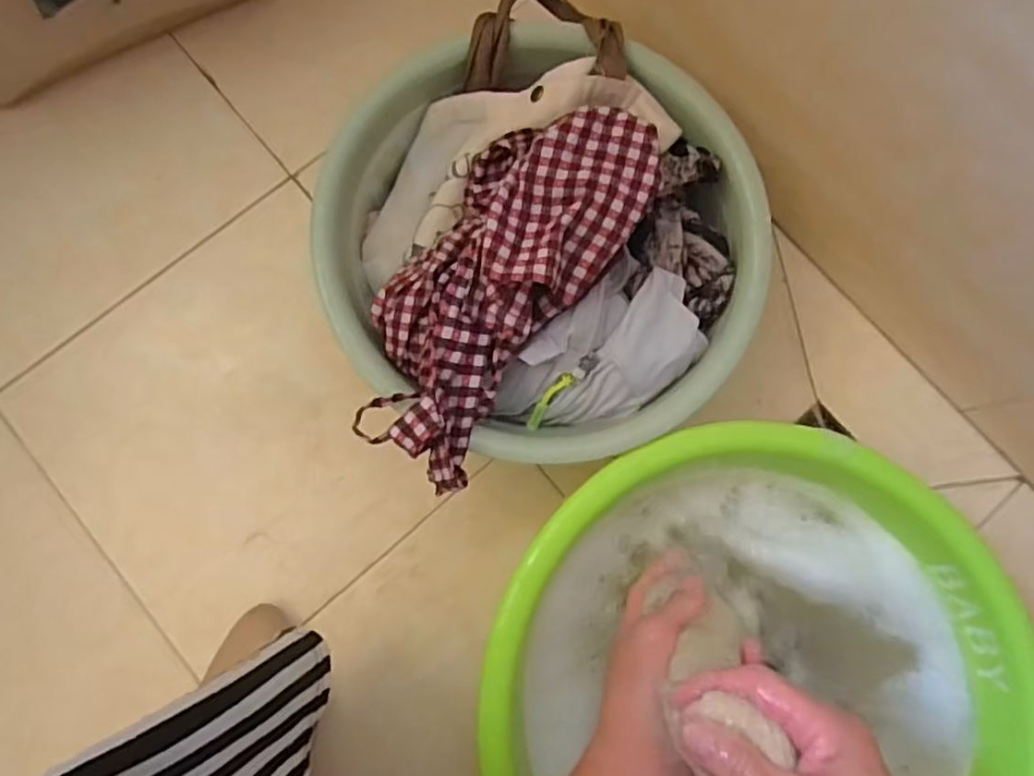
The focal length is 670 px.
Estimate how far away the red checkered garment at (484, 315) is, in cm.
42.7
